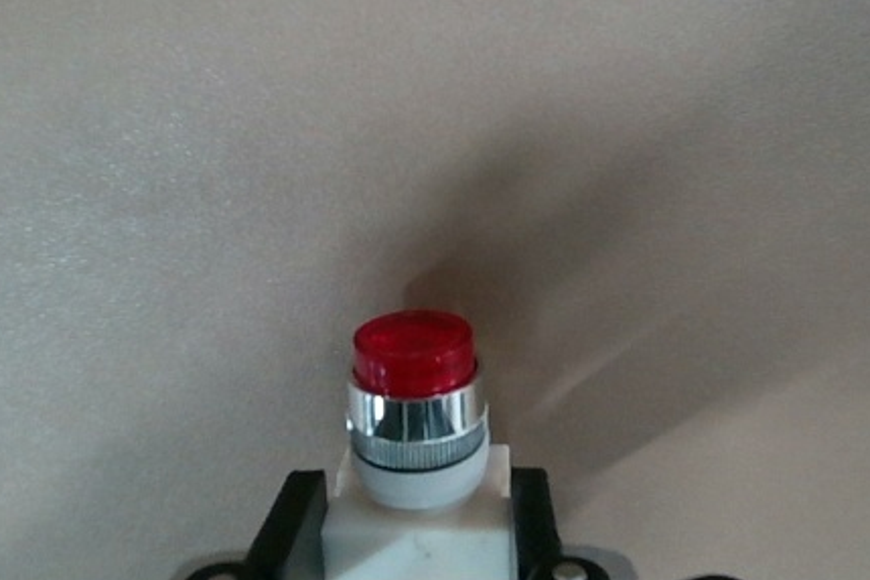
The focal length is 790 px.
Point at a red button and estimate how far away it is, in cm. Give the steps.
Location: (412, 351)
Opposite edges: (355, 354), (473, 354)
Apparent span = 473 - 355 = 118 px
True span ≈ 2.1 cm
Distance from the camera = focal length · true span / apparent span = 790 · 2.1 / 118 = 14.1 cm
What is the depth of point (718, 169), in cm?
15.2
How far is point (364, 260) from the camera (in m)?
0.161
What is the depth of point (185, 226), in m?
0.161
